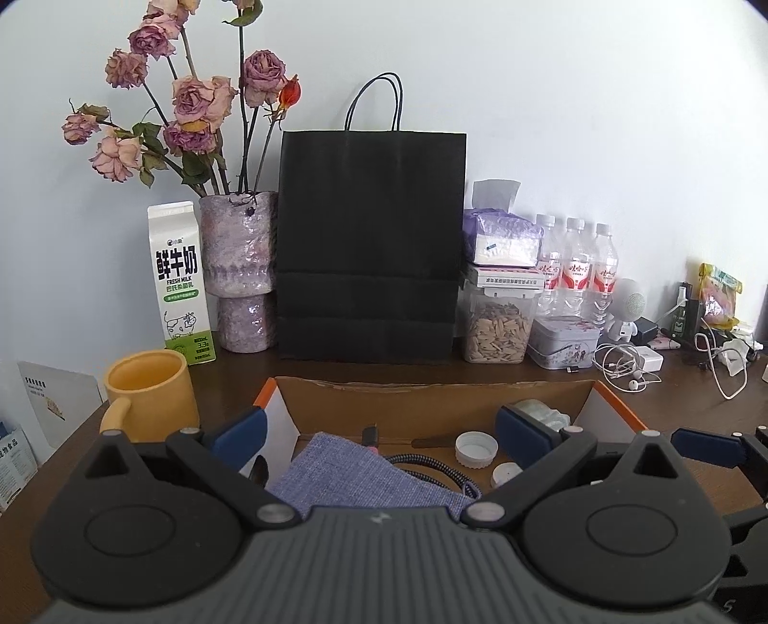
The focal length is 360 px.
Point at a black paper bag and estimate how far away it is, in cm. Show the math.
Location: (372, 240)
Edges: (278, 213), (461, 221)
Size in pixels = √((461 − 278)² + (221 − 213)²) = 183 px
True size ≈ 24.8 cm
Depth = focal length × true size / size in pixels = 360 × 24.8 / 183 = 48.8 cm
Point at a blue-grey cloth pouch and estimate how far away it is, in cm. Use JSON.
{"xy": [355, 473], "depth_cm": 20.8}
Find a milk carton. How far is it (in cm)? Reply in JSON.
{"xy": [180, 283], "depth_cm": 43.6}
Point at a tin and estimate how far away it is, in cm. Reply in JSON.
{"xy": [564, 343], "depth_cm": 49.3}
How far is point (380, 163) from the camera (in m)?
0.45
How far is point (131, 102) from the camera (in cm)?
48.0
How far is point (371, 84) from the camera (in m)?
0.49
